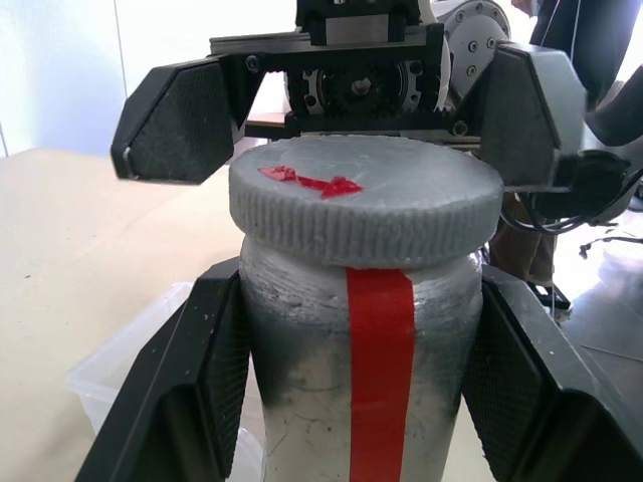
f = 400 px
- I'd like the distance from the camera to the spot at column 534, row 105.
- 72 millimetres
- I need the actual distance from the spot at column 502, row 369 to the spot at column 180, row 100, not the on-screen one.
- 85 millimetres
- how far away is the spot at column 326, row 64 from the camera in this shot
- 124 millimetres
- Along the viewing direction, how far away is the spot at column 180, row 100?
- 88 millimetres
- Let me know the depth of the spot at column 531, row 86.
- 73 millimetres
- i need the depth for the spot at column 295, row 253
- 62 millimetres
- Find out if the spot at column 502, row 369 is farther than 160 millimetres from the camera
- No
